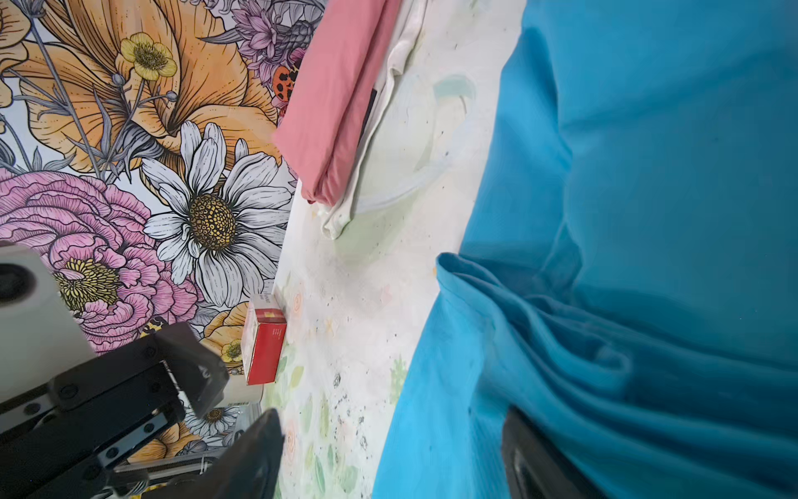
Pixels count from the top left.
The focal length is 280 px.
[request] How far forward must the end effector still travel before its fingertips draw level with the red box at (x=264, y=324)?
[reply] 296 millimetres
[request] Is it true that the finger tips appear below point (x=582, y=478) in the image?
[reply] No
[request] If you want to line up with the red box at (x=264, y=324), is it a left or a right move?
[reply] Left
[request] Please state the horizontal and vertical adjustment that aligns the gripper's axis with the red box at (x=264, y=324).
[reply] Left 208 millimetres, then down 199 millimetres
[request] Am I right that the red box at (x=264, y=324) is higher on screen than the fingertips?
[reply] Yes
